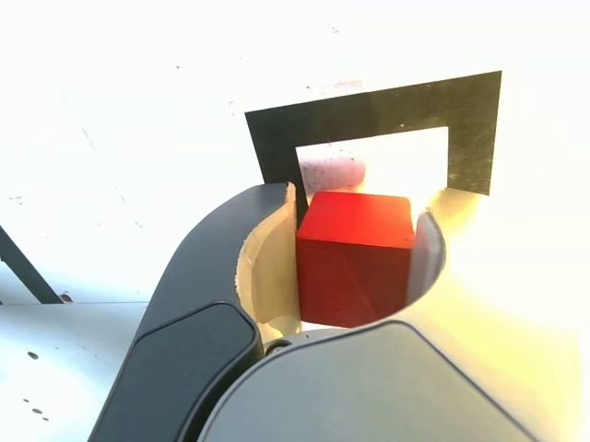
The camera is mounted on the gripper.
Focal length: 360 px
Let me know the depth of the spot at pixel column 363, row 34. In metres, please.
0.126 metres
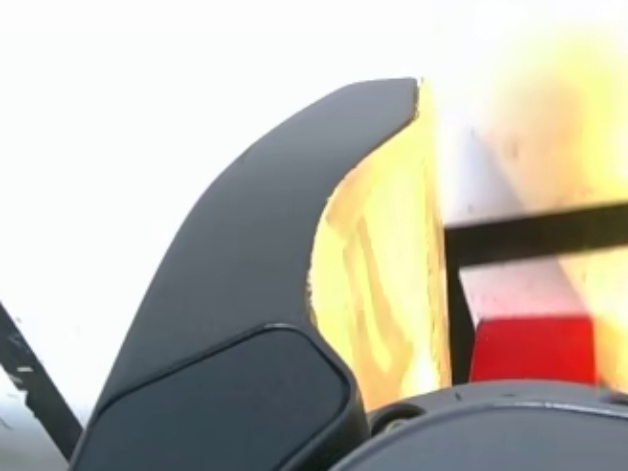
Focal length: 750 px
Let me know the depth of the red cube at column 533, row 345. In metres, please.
0.247 metres
